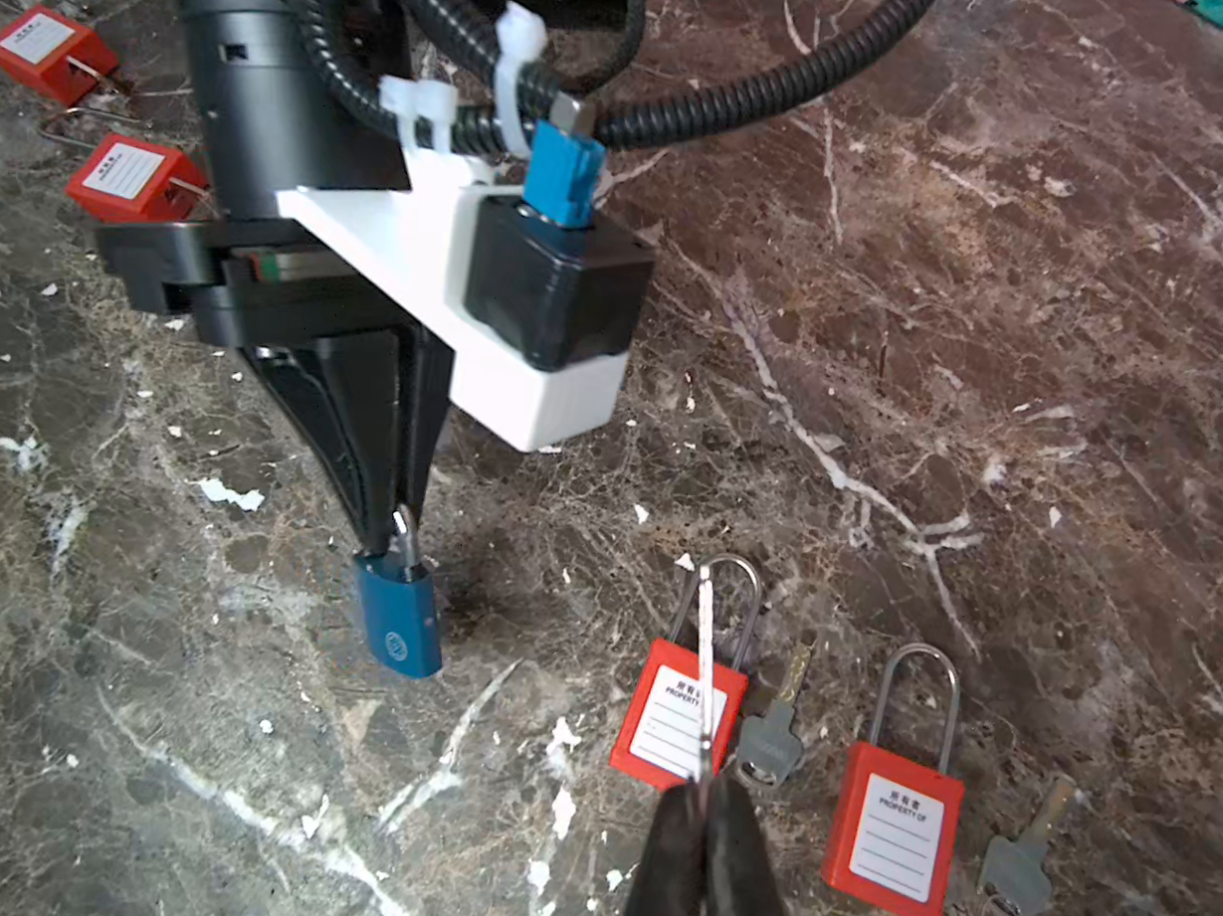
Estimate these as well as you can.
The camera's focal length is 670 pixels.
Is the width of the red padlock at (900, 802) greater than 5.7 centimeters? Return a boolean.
False
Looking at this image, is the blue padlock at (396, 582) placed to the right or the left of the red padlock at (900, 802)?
Left.
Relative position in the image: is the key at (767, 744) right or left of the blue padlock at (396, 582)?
Right.
